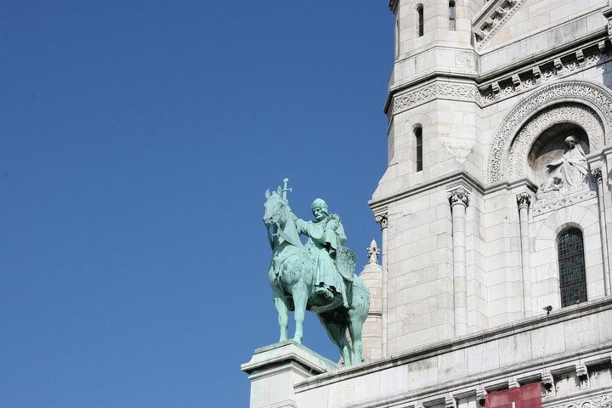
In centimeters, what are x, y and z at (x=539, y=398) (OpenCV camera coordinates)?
(393, 327, 2389)

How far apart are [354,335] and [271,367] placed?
2663 mm

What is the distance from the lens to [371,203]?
36906mm

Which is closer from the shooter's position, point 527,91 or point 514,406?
point 514,406

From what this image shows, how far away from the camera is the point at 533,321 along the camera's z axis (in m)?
24.8

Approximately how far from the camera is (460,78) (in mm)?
37406

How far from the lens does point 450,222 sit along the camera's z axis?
35.2 meters

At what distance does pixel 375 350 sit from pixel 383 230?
1506 centimetres

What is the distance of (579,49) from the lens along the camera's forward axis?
117ft

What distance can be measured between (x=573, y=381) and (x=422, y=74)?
50.3 ft

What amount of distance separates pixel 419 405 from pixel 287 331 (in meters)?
4.79

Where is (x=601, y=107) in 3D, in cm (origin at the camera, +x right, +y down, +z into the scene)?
(723, -235, 3475)

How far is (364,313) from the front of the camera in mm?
30609

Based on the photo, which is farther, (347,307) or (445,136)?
(445,136)

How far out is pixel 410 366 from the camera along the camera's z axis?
85.8 feet

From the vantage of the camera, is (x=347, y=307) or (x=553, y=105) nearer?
(x=347, y=307)

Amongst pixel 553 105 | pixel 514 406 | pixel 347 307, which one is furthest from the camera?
pixel 553 105

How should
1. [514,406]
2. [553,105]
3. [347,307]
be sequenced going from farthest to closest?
1. [553,105]
2. [347,307]
3. [514,406]

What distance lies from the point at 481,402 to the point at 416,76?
48.8ft

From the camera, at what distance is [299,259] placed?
2942 centimetres

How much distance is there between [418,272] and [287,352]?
739cm

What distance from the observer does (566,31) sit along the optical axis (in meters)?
36.2

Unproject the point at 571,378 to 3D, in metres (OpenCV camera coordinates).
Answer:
(4.47, 2.92, 23.84)
